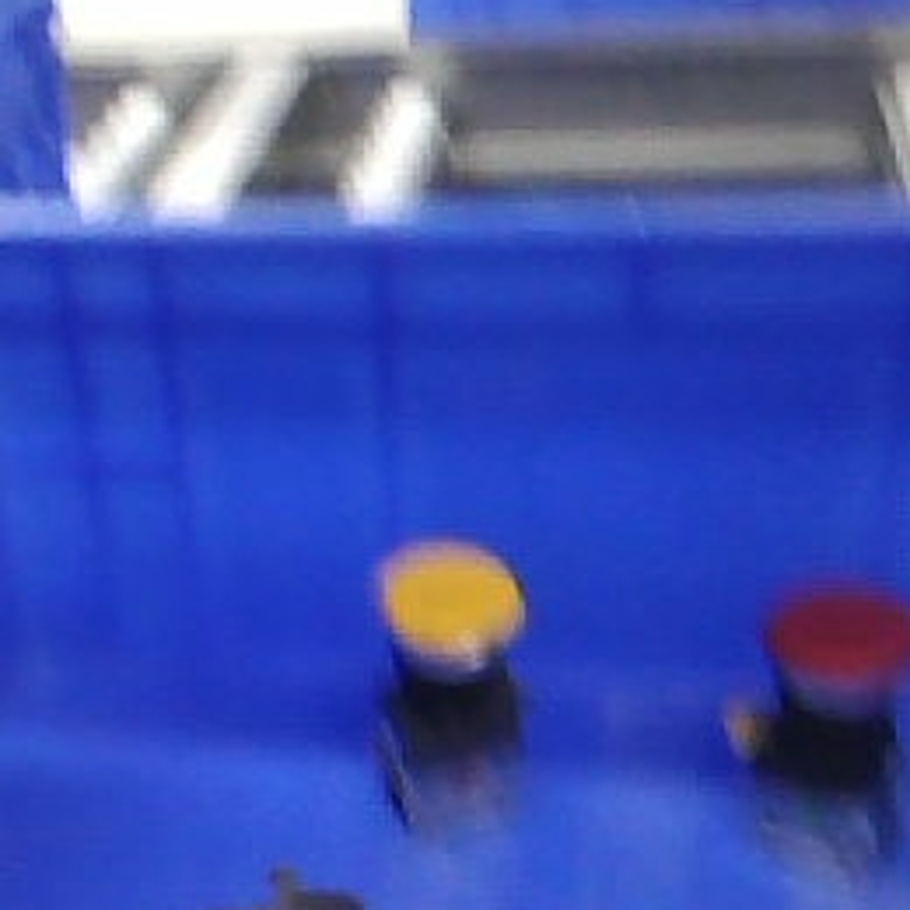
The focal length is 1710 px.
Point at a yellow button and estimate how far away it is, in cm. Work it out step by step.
Position in the image: (449, 593)
Opposite edges: (383, 602), (523, 602)
Apparent span = 523 - 383 = 140 px
Real span ≈ 3.6 cm
Depth = focal length * real span / apparent span = 1710 * 3.6 / 140 = 44.0 cm
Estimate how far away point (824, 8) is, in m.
1.21
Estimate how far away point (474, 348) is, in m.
0.46
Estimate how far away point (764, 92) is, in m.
1.03
